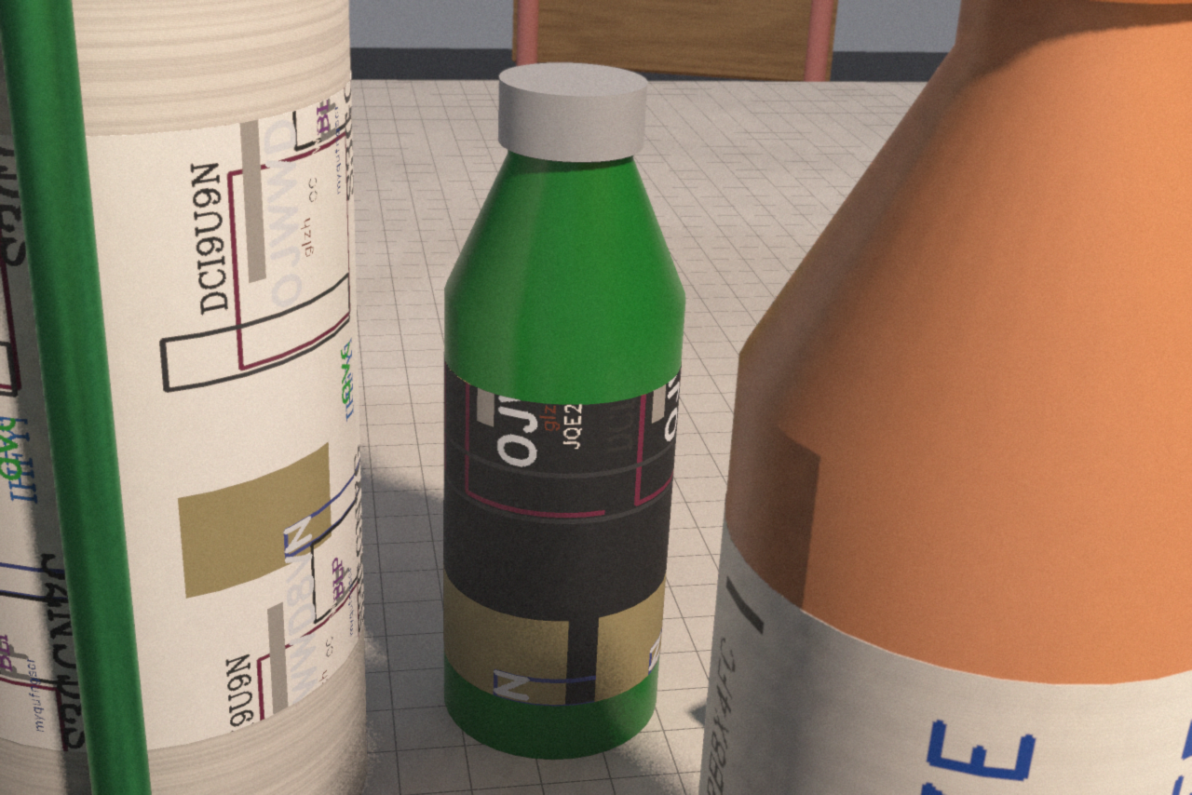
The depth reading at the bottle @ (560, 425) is 30.4 cm.
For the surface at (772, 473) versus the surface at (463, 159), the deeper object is the surface at (463, 159).
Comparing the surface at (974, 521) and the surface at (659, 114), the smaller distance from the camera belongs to the surface at (974, 521).
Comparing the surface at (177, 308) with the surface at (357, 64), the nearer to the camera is the surface at (177, 308).
